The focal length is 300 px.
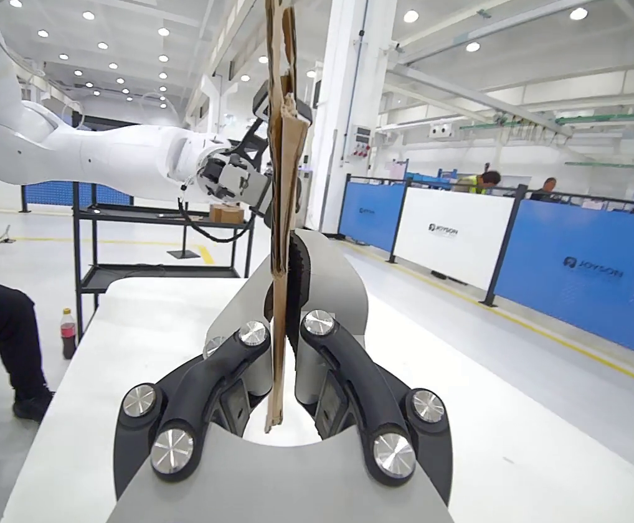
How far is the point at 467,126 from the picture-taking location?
5.908 metres

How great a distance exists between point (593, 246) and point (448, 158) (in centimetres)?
439.4

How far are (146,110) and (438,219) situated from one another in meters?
5.522

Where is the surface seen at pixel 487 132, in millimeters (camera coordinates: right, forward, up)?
(3175, 5712, 2429)

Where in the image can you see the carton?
(281, 178)

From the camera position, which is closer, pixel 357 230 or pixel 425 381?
pixel 425 381

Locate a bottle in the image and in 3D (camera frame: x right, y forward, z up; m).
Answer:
(68,334), at (-1.124, 1.264, -0.330)

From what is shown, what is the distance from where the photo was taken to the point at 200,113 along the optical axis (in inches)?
228.85

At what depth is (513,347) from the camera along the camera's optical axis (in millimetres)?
2184

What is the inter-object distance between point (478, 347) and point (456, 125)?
530.7 cm

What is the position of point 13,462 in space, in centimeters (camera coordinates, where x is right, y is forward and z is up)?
(-91.1, 80.5, -61.0)

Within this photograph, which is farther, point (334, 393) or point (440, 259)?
point (440, 259)

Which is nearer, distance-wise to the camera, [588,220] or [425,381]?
[425,381]

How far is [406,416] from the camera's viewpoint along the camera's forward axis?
7.7cm

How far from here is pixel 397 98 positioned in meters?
6.215

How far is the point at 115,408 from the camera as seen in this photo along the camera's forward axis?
0.299 metres

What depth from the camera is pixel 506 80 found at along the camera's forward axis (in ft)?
17.022

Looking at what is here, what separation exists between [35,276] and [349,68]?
4.135m

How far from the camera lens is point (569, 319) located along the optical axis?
252.0 cm
